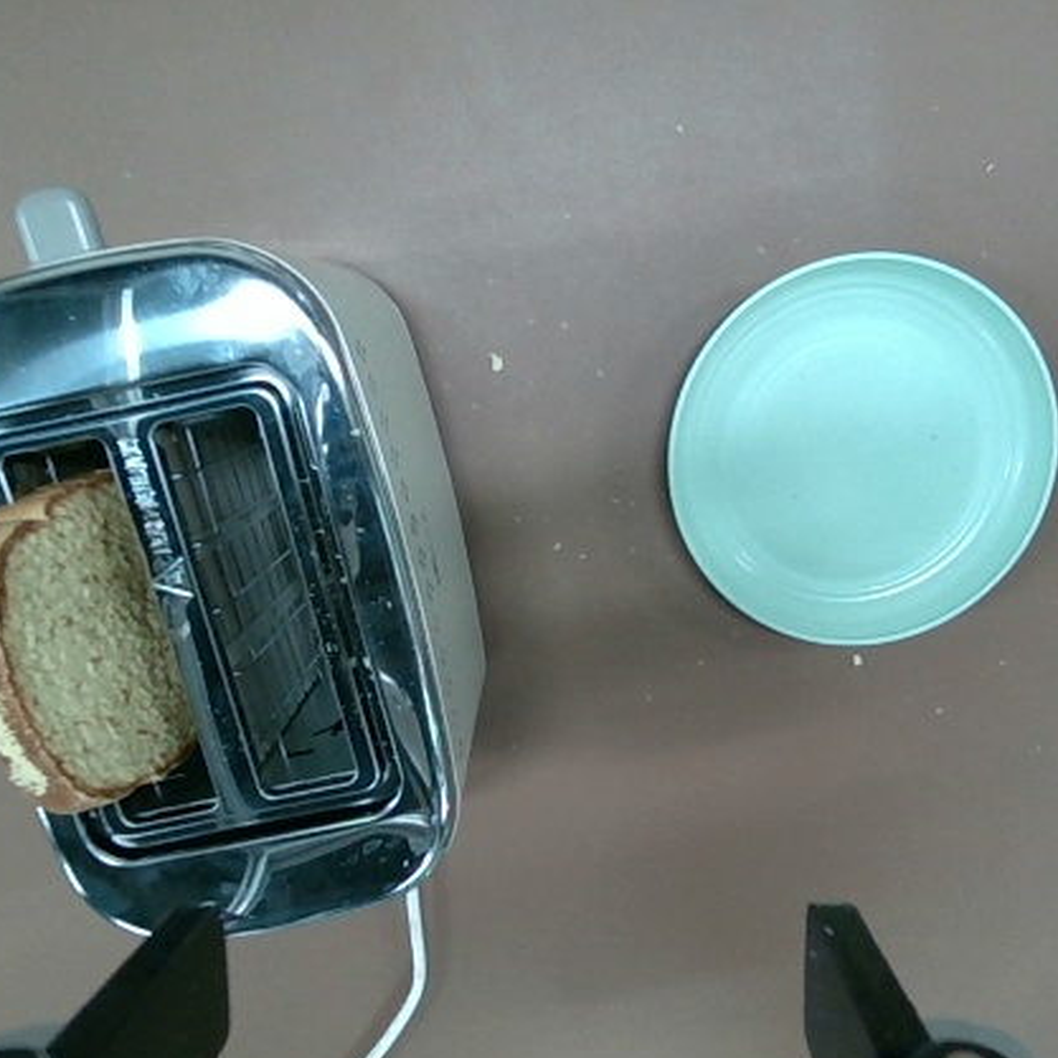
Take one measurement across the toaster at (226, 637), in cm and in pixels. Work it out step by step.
Physical span ≈ 24.5 cm
Opposite edges: (118, 246), (305, 919)
Apparent span = √((305 - 118)² + (919 - 246)²) = 698 px
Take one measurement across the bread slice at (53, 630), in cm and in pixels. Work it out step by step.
Physical span ≈ 10.1 cm
Opposite edges: (13, 504), (109, 801)
Apparent span = √((109 - 13)² + (801 - 504)²) = 312 px
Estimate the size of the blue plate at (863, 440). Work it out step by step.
Physical span ≈ 19.9 cm
Opposite edges: (721, 591), (1006, 306)
Apparent span = √((1006 - 721)² + (591 - 306)²) = 403 px
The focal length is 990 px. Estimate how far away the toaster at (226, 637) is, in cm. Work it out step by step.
Depth = focal length · physical span / apparent span = 990 · 24.5 / 698 = 34.7 cm
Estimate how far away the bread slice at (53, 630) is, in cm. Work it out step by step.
Depth = focal length · physical span / apparent span = 990 · 10.1 / 312 = 32.0 cm
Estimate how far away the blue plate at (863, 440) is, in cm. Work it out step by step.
Depth = focal length · physical span / apparent span = 990 · 19.9 / 403 = 48.9 cm
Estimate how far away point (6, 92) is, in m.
0.463
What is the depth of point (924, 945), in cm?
59.1
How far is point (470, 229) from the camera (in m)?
0.485
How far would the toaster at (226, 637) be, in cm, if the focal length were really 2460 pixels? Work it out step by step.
Depth = focal length · physical span / apparent span = 2460 · 24.5 / 698 = 86.3 cm
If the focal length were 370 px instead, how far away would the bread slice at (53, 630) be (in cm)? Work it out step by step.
Depth = focal length · physical span / apparent span = 370 · 10.1 / 312 = 12.0 cm
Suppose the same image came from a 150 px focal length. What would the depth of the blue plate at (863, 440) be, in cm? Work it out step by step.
Depth = focal length · physical span / apparent span = 150 · 19.9 / 403 = 7.4 cm
